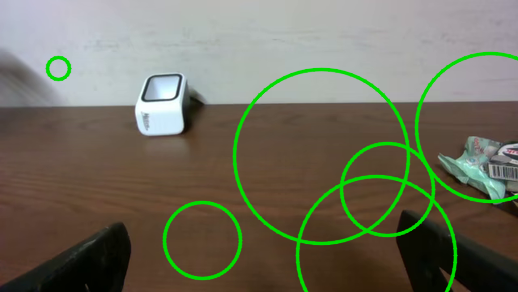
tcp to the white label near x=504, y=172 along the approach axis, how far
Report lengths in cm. 20.1
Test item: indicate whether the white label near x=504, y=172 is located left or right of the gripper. right
